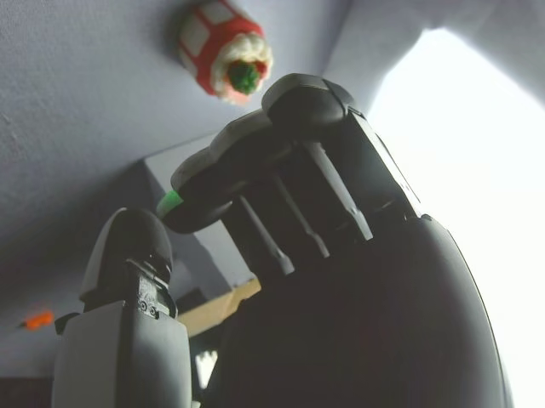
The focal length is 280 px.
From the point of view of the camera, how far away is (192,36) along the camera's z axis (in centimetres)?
20.8

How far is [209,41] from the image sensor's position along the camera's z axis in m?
0.204

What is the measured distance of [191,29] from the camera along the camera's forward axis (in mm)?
208
